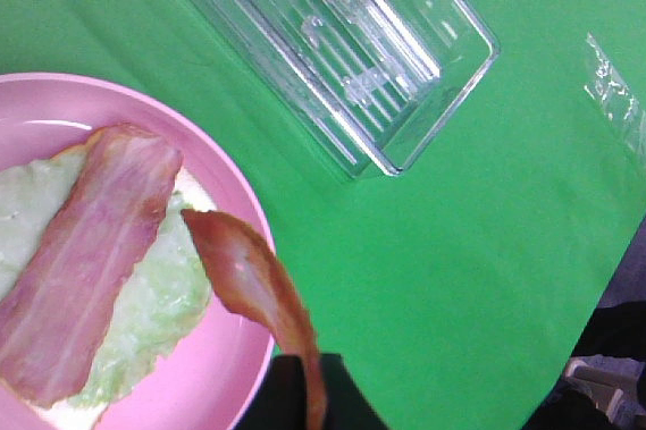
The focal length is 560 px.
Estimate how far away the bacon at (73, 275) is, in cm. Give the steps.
Real span ≈ 13.5 cm
Edges: (15, 391), (145, 133)
Span in the image = √((145 − 15)² + (391 − 133)²) = 289 px
Depth = focal length × real span ÷ span in the image = 560 × 13.5 ÷ 289 = 26.2 cm
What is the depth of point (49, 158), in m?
0.29
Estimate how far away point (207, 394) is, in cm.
30.2
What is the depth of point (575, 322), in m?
0.45
